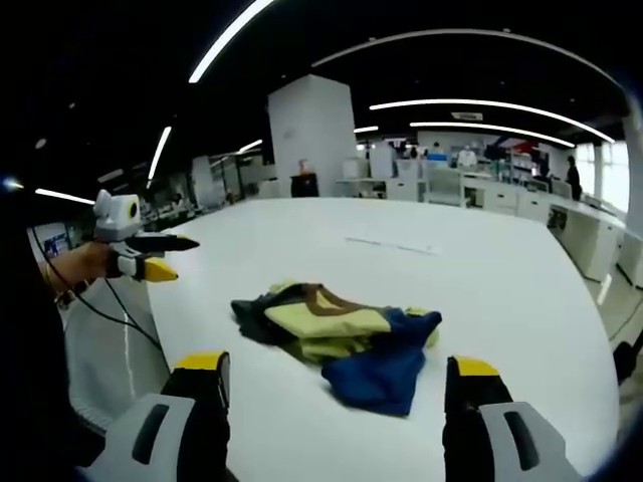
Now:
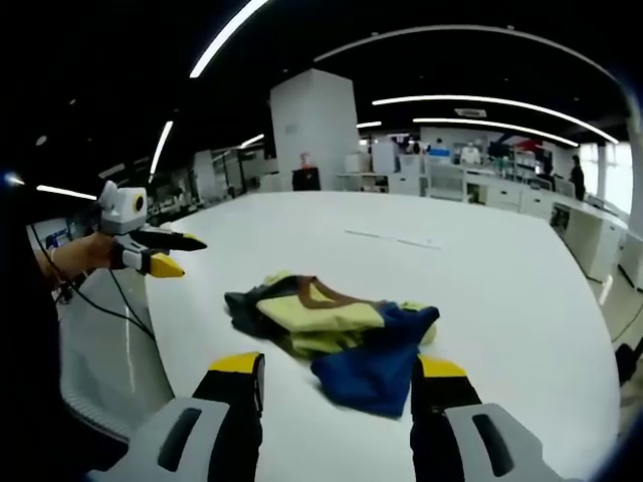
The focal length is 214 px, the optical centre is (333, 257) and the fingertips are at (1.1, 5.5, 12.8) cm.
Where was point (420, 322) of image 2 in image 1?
[424, 326]
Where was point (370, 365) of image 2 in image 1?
[378, 368]
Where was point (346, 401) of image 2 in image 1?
[356, 402]
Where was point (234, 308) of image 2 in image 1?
[241, 316]
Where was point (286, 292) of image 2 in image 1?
[293, 300]
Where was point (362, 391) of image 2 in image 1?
[371, 393]
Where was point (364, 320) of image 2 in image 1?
[371, 326]
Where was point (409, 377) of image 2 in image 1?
[414, 378]
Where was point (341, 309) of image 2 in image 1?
[348, 316]
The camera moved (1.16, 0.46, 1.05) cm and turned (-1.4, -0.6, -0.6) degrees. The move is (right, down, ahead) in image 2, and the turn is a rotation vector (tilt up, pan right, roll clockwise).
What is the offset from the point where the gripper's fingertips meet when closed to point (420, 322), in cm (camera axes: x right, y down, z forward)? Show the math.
Same point in image 1: (424, 326)
Lens distortion: small
Without the rotation = (424, 326) rotated by (1.4, 0.6, 0.6) degrees = (425, 322)
Parallax in x = 425 - 420 = 5 px, too small to triangulate
Estimated depth ~ 21.1 cm
Right of the camera ~ 9.5 cm
Down from the camera ~ 7.1 cm
From the fingertips = (right, down, depth) - fingertips = (9.5, 7.1, 21.1) - (1.1, 5.5, 12.8) = (8.4, 1.6, 8.3) cm
Between the fingers? no
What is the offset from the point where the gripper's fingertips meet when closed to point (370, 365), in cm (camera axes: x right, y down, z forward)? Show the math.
Same point in image 1: (378, 368)
Lens distortion: too large to triangulate
Estimated depth ~ 20.6 cm
Right of the camera ~ 3.9 cm
Down from the camera ~ 11.5 cm
From the fingertips = (right, down, depth) - fingertips = (3.9, 11.5, 20.6) - (1.1, 5.5, 12.8) = (2.8, 6.0, 7.8) cm
Between the fingers? no
